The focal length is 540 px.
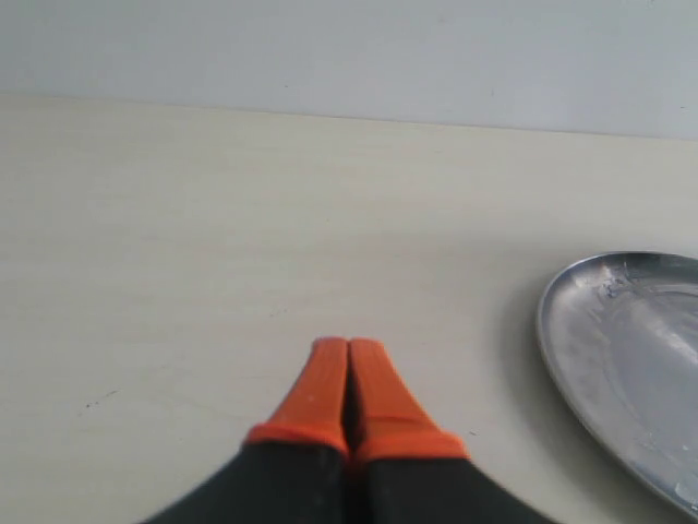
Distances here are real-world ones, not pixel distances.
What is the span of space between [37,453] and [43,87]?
1.557 feet

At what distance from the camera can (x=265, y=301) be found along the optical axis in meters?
0.38

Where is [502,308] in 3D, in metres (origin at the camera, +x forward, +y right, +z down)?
(0.398, 0.114, 0.052)

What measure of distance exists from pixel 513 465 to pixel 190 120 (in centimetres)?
48.8

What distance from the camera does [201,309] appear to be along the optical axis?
14.54 inches

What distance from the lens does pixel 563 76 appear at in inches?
25.25

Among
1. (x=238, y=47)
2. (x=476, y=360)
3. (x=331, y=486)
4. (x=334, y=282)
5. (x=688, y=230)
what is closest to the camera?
(x=331, y=486)

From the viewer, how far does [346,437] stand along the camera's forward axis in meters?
0.10

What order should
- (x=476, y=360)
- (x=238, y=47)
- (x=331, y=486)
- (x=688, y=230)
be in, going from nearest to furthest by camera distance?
(x=331, y=486)
(x=476, y=360)
(x=688, y=230)
(x=238, y=47)

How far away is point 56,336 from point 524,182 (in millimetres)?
446

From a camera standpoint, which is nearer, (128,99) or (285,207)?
(285,207)

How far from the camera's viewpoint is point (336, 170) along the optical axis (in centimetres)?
54.8

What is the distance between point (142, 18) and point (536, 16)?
1.389ft

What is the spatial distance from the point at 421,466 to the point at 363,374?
0.091 ft

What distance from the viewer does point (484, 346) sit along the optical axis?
36.4cm

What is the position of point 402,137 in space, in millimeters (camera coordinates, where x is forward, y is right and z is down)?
(629, 65, -118)

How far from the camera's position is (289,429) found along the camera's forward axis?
80 millimetres

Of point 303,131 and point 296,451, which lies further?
point 303,131

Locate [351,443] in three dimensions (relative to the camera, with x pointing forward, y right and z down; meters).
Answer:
(0.101, 0.001, 0.038)

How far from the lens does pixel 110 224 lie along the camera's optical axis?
1.438 ft

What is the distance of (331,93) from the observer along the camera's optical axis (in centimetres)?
63.7

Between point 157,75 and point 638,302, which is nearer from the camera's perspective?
point 638,302

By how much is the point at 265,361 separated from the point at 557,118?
1.688ft
